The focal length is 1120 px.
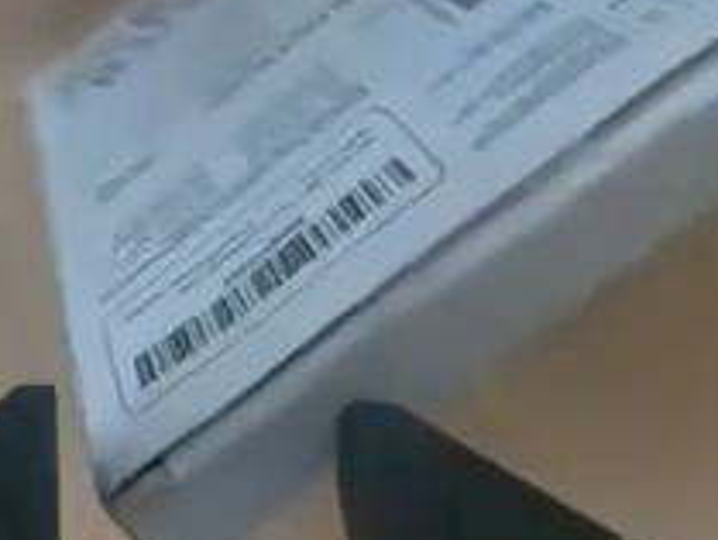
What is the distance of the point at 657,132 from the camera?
106 mm

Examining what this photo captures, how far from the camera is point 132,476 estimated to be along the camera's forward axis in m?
0.10

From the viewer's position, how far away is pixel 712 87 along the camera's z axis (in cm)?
10.6

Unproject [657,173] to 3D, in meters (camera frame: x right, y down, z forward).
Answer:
(0.026, -0.009, 0.108)

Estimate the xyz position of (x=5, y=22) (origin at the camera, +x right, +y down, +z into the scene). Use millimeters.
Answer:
(-78, -55, 237)

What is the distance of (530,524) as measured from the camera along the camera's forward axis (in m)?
0.08

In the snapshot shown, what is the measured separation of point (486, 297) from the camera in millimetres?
108

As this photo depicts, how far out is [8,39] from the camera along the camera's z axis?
0.767 feet

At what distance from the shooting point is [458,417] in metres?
0.16

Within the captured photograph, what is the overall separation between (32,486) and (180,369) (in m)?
0.03

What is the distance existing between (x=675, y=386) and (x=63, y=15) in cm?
14.6

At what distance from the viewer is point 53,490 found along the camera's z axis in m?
0.08

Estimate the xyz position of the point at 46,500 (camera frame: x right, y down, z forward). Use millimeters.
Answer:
(-23, 17, 81)

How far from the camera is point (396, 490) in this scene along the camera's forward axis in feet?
0.31
